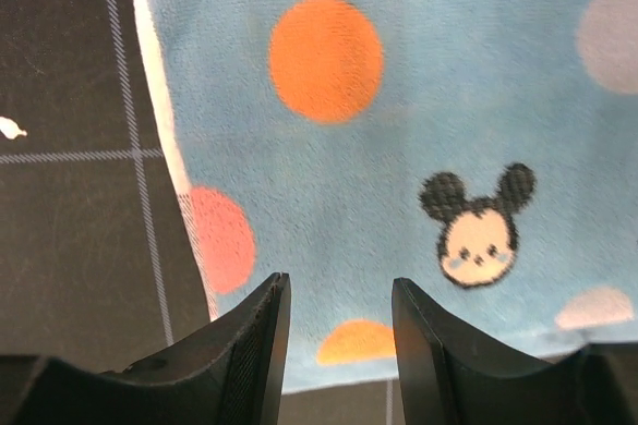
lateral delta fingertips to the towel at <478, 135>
Just about 5.8 cm to the right.
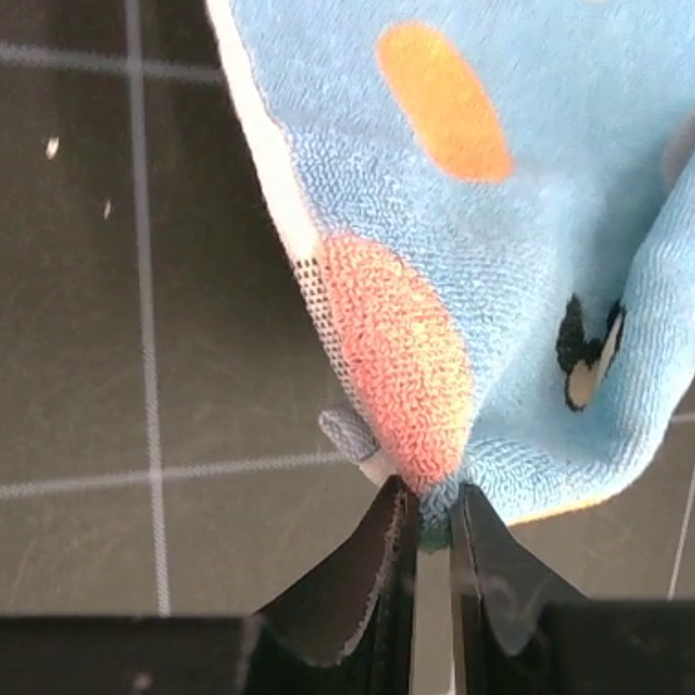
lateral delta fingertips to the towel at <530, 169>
Just about 2.8 cm to the right.
